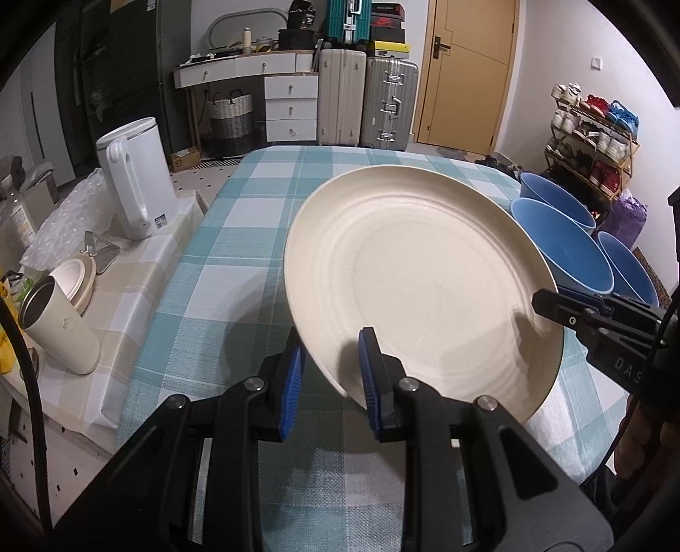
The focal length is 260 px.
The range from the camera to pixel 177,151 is 69.5 inches.
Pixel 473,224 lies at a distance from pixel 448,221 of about 1.1 inches.
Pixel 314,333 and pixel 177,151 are 90.8 inches apart.
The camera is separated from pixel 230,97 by 66.4 inches.
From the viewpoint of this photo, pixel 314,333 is 5.4 inches away.
